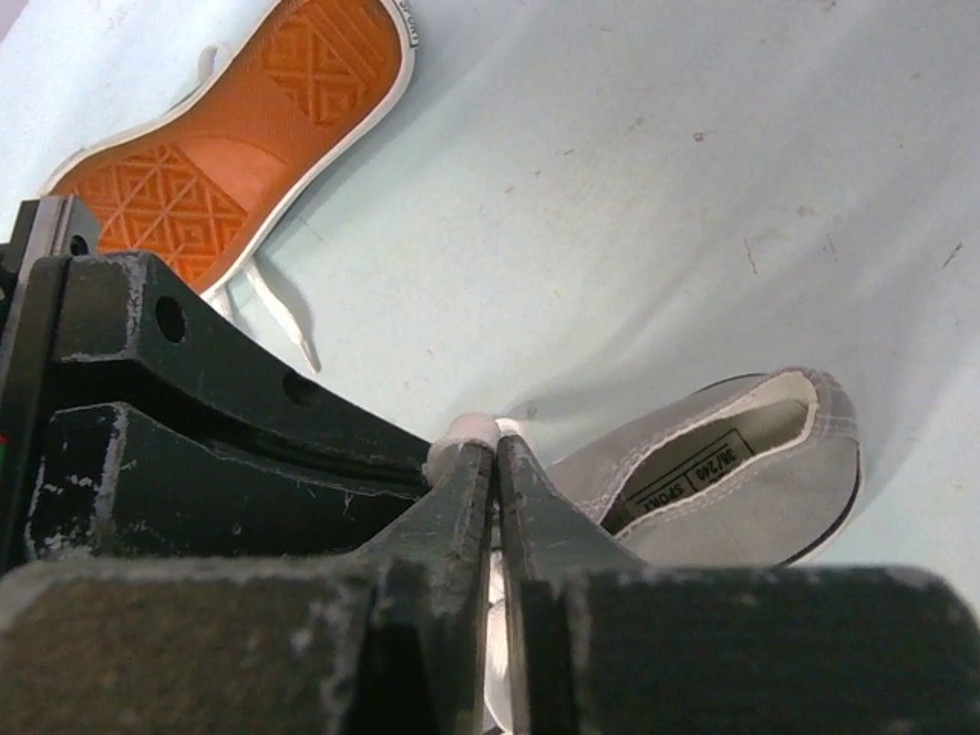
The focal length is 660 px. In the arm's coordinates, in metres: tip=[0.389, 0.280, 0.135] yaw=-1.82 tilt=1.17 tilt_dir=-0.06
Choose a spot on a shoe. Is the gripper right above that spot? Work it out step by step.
Shoe: pixel (190, 184)
Spot straight below the gripper: (624, 484)
Error right in the image ≈ -0.193 m
Error up in the image ≈ 0.149 m
Image right, in the arm's axes = (cos(yaw), sin(yaw)) = (cos(-1.82), sin(-1.82)) = (-0.247, -0.969)
Image up, in the arm's axes = (-sin(yaw), cos(yaw)) = (0.969, -0.247)
Move = error right · image right + error up · image up = -0.193 · (-0.247, -0.969) + 0.149 · (0.969, -0.247) = (0.192, 0.150) m
Goal = tip + move = (0.389, 0.280) + (0.192, 0.150) = (0.581, 0.430) m
Length of the move = √(0.192² + 0.150²) = 0.244 m
Lined up (within 0.02 m)? 0.244 ≥ 0.02, so no
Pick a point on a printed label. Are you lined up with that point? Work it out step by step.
Printed label: pixel (726, 452)
Spot straight below the gripper: (624, 484)
Error right in the image ≈ 0.046 m
Error up in the image ≈ 0.002 m
Image right, in the arm's axes = (cos(yaw), sin(yaw)) = (cos(-1.82), sin(-1.82)) = (-0.247, -0.969)
Image up, in the arm's axes = (-sin(yaw), cos(yaw)) = (0.969, -0.247)
Move = error right · image right + error up · image up = 0.046 · (-0.247, -0.969) + 0.002 · (0.969, -0.247) = (-0.009, -0.045) m
Goal = tip + move = (0.389, 0.280) + (-0.009, -0.045) = (0.380, 0.235) m
Length of the move = √((-0.009)² + (-0.045)²) = 0.046 m
Lined up (within 0.02 m)? 0.046 ≥ 0.02, so no
